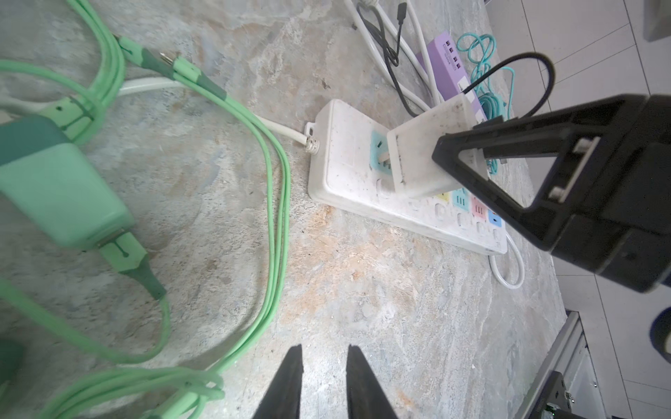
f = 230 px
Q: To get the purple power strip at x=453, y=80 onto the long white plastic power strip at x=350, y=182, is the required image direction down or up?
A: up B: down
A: B
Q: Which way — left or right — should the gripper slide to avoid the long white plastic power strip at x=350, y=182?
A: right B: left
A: B
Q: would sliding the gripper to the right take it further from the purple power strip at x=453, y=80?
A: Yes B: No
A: B
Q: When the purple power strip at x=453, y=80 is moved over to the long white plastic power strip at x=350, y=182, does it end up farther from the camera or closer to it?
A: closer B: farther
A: A
